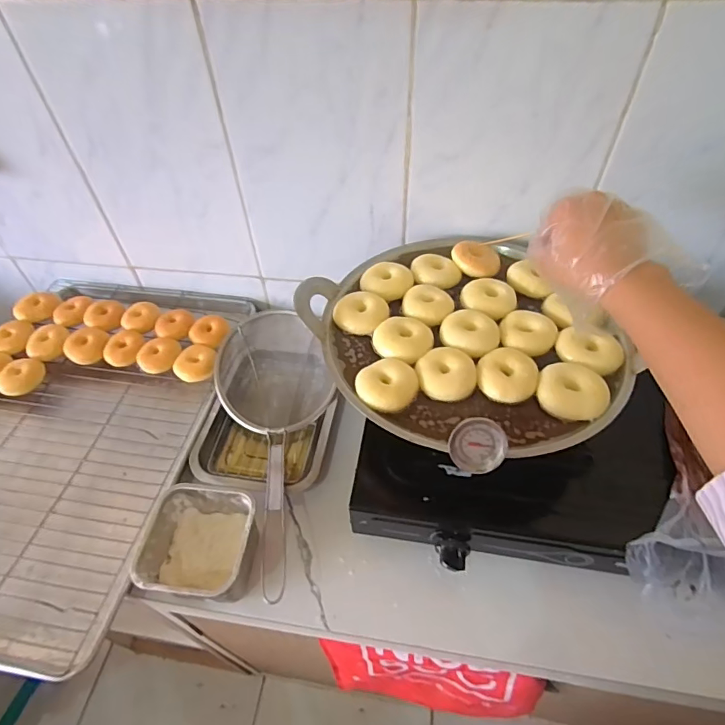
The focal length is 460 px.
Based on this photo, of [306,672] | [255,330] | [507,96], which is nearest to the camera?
[507,96]

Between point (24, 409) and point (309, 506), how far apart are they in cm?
47.0

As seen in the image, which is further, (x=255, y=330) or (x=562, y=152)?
(x=255, y=330)

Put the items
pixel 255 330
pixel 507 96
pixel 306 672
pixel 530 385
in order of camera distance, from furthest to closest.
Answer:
pixel 306 672 → pixel 255 330 → pixel 507 96 → pixel 530 385

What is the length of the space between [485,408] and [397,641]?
0.978 ft

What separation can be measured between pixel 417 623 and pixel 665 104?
0.672 m

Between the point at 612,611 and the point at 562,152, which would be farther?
the point at 562,152

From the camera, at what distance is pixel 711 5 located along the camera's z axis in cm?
46.0

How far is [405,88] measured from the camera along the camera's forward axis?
1.818 feet

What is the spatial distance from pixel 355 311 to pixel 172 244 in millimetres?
400

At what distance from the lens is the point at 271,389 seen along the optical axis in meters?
0.736

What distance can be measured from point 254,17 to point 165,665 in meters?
1.316

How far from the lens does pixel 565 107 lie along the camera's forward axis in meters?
0.547

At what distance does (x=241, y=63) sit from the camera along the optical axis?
1.832 feet

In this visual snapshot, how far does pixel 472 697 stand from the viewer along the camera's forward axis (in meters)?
0.642

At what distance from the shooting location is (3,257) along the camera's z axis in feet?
2.817

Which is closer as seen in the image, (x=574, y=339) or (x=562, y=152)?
(x=574, y=339)

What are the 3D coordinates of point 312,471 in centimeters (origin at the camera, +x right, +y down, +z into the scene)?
(-6.9, 15.0, 63.2)

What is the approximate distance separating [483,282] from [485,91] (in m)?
0.223

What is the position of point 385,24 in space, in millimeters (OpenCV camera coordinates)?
(25, -373, 507)

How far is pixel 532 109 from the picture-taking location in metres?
0.554

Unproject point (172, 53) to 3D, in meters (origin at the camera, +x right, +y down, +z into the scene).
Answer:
(-0.231, -0.376, 0.559)

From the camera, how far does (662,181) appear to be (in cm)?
58.5
